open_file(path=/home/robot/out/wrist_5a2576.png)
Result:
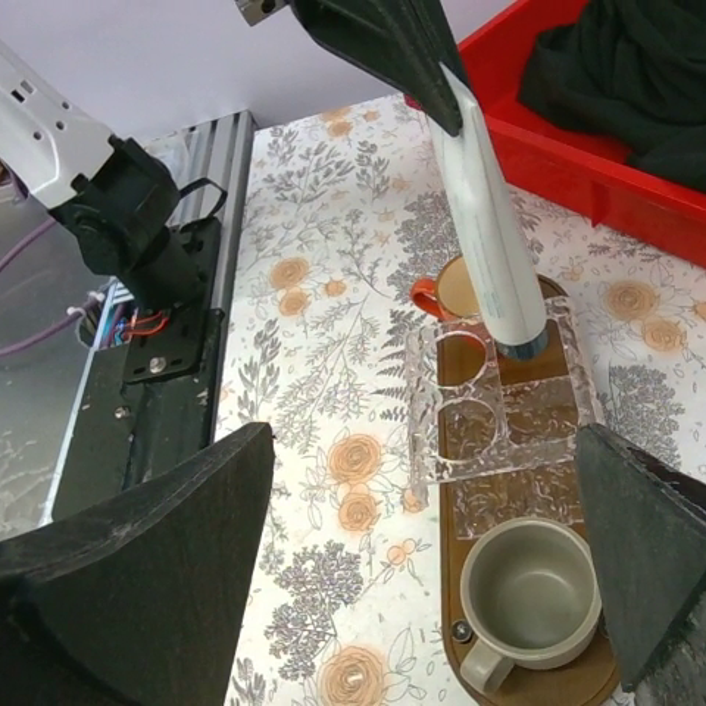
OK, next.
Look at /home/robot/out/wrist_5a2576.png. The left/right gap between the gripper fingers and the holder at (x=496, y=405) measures 37 millimetres to the right.
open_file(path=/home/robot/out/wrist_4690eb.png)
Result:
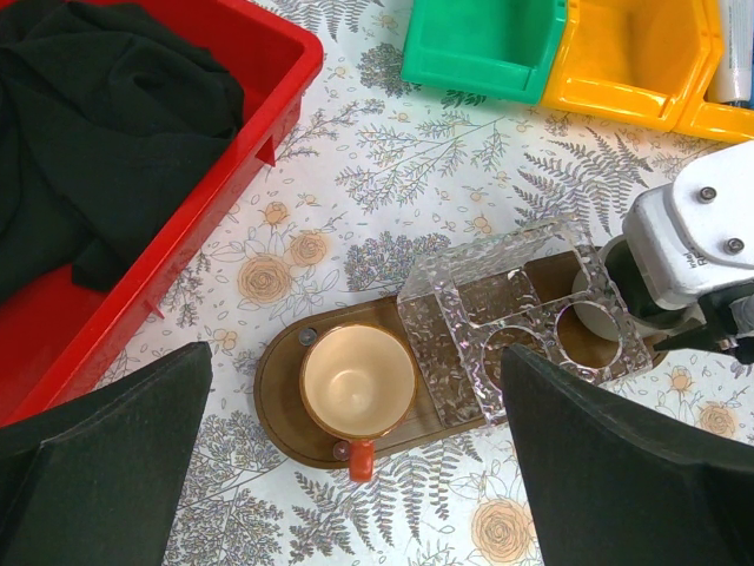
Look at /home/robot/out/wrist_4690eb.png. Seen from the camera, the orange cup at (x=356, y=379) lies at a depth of 280 millimetres.
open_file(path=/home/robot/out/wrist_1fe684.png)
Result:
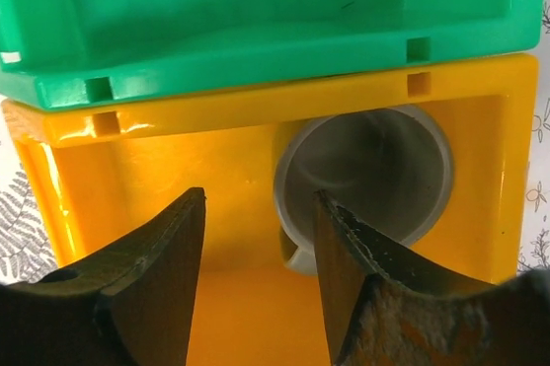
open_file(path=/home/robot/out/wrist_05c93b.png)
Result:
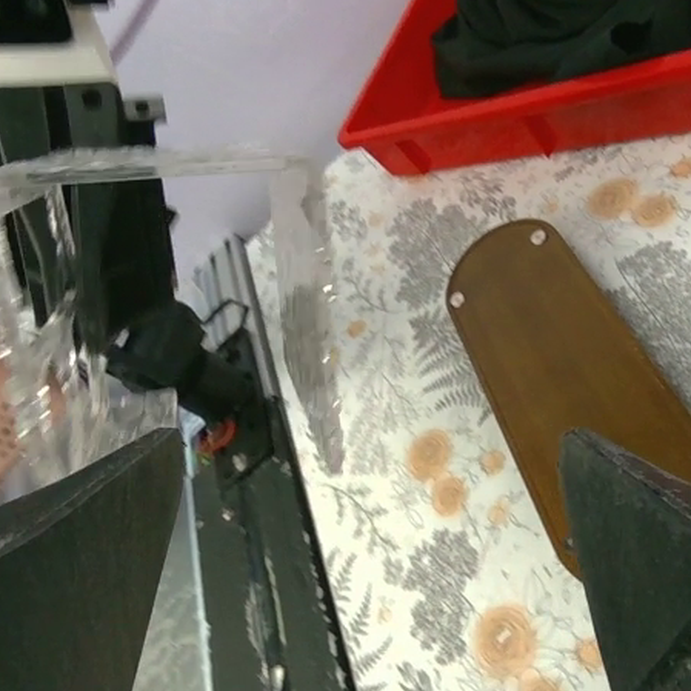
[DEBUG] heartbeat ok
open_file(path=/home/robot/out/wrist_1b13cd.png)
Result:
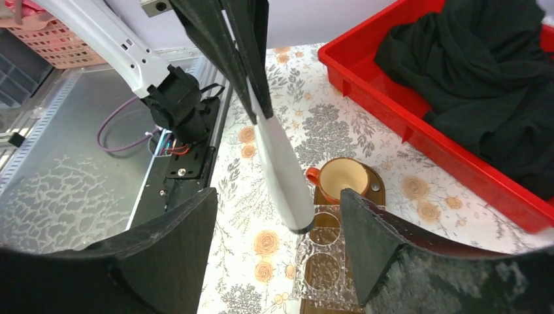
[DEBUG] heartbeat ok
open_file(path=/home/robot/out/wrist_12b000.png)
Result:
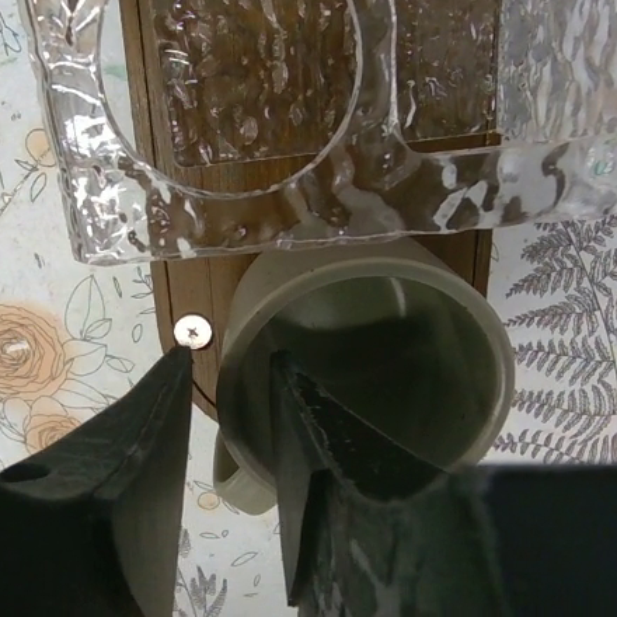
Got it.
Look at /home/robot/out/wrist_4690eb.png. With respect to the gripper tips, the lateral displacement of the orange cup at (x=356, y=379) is 2 millimetres to the left.
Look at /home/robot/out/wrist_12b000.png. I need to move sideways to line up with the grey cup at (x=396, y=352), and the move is 47 millimetres to the right.
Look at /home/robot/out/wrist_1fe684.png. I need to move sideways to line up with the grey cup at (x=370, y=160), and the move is 53 millimetres to the right.
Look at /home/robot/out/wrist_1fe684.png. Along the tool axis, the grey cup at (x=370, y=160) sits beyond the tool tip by 42 millimetres.
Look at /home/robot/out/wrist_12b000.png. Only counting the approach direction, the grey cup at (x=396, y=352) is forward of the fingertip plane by 15 millimetres.
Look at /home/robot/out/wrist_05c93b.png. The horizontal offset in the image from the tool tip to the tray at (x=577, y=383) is 126 millimetres to the right.
